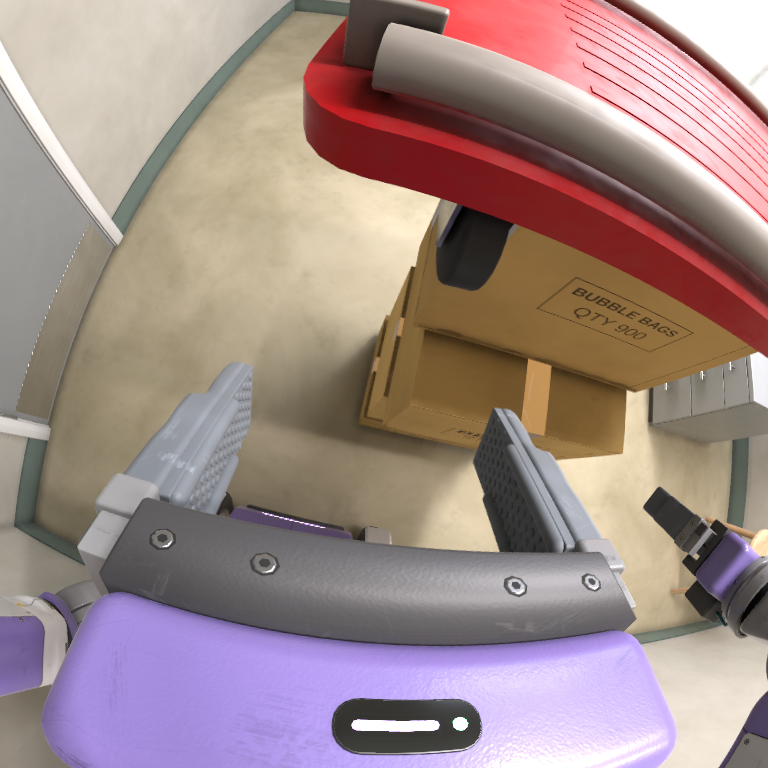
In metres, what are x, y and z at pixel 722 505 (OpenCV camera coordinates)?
(1.870, 0.671, 1.494)

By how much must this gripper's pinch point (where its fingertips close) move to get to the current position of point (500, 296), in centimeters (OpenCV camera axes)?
(14.2, -11.6, 28.1)

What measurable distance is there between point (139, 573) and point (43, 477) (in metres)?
1.665

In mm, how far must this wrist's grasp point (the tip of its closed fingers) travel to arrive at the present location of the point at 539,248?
273

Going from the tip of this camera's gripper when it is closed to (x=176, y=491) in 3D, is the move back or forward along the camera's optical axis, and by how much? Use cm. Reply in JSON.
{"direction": "back", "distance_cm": 7.6}

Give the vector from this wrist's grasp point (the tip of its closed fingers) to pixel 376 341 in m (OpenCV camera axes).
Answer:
(-0.021, -0.165, 1.226)

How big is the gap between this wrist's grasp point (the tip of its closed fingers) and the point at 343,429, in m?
1.157

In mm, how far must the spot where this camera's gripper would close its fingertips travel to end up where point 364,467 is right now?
1156

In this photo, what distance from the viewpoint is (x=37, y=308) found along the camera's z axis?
0.933 metres

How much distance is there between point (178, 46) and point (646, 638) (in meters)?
3.334

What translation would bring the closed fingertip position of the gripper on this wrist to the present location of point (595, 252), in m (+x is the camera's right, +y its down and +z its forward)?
(0.109, -0.078, 0.010)

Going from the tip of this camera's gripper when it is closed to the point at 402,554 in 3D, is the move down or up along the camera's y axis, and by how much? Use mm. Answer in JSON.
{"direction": "down", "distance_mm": 17}

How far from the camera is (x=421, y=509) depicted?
1274 mm

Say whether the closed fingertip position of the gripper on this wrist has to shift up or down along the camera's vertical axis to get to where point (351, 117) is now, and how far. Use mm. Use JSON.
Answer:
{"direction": "up", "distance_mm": 117}

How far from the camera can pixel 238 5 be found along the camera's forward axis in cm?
126.1

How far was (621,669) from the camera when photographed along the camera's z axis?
43 mm

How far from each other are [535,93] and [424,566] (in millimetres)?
152

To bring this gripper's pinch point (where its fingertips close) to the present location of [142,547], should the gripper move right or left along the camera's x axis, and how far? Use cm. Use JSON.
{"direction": "left", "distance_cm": 3.3}

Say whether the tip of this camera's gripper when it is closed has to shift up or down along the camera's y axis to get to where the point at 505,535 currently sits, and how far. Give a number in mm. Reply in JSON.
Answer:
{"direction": "down", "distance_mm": 37}

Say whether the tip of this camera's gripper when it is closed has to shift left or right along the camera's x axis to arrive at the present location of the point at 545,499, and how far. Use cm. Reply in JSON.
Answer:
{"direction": "right", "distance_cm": 5.2}
